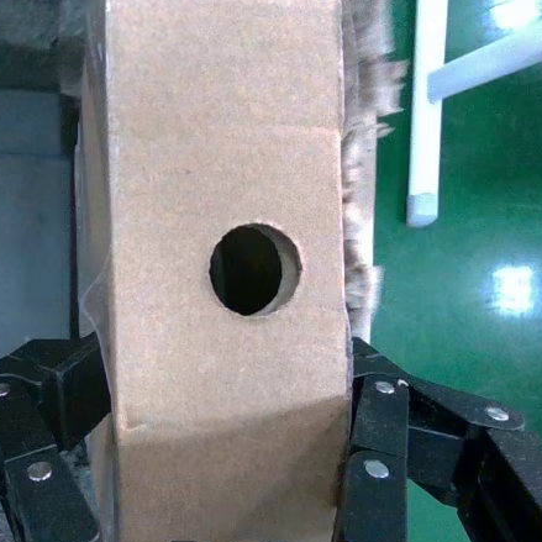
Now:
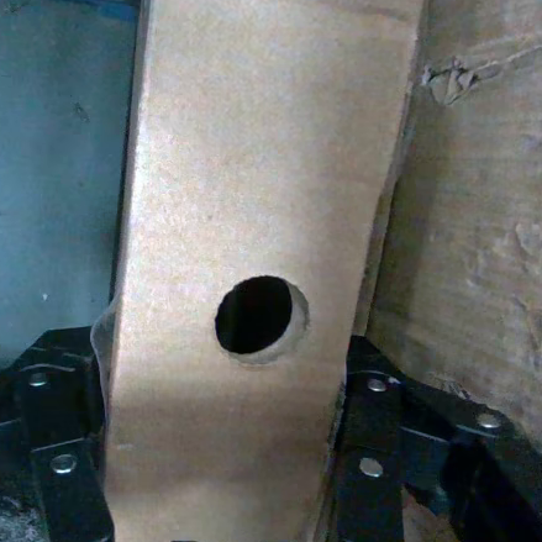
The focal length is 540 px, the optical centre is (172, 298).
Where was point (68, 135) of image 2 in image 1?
[35, 232]
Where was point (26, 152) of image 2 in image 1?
[9, 245]
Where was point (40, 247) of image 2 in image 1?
[22, 306]
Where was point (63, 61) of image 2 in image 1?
[28, 187]
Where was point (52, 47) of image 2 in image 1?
[20, 180]
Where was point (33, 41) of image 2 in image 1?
[9, 178]
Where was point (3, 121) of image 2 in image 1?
out of view
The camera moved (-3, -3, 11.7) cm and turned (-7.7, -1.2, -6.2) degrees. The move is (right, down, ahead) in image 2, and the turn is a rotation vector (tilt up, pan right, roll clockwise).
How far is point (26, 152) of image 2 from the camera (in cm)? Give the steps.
Same point in image 1: (9, 245)
Lens distortion: small
Without the rotation = (9, 245) rotated by (7.7, 1.2, 6.2) degrees = (28, 154)
Disparity in x = 28 - 26 = 2 px, too small to triangulate
Depth ≈ 22.2 cm
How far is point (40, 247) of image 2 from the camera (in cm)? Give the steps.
Same point in image 1: (22, 306)
Lens distortion: small
Without the rotation = (22, 306) rotated by (7.7, 1.2, 6.2) degrees = (37, 218)
Disparity in y = 218 - 247 = -29 px
Pixels from centre = 218 - 298 = -80 px
Depth = (focal length * move down - pixels from centre * move ahead) / disparity = (540 * (-3) - (-80) * 11.7) / (-29) = (-1620 - (-936)) / (-29) = -684 / (-29) = 23.6 cm
